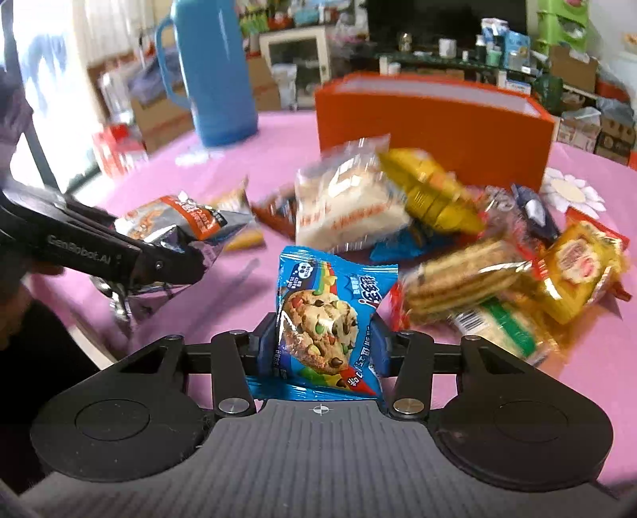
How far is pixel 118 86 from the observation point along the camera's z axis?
1348 mm

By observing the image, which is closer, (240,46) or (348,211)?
(348,211)

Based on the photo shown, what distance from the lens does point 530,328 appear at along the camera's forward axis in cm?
15.3

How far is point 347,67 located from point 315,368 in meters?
1.948

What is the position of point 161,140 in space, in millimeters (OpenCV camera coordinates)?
(-831, -564, 1271)

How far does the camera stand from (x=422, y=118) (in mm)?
295

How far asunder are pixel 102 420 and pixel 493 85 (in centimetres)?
186.8

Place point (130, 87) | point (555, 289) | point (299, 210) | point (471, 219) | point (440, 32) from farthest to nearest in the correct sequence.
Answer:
point (440, 32), point (130, 87), point (299, 210), point (471, 219), point (555, 289)

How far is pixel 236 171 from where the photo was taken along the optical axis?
16.53 inches

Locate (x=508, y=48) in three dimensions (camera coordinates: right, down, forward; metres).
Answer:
(0.996, -1.104, 1.097)

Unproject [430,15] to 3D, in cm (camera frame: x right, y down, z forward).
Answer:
(63.8, -143.2, 129.2)

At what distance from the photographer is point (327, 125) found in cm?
35.2

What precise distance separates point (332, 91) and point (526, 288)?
1.032 feet

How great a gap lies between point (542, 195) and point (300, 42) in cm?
183.6

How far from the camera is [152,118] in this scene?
118.5cm

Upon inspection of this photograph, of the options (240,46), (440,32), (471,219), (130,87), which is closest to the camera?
(471,219)

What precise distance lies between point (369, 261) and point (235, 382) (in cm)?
18.6

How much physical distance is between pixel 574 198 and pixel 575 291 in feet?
0.820

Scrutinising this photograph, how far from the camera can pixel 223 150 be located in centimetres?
50.2

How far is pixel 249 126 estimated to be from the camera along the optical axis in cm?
52.0

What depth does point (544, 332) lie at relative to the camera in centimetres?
15.0

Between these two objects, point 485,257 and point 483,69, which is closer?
point 485,257

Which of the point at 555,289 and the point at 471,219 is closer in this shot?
the point at 555,289
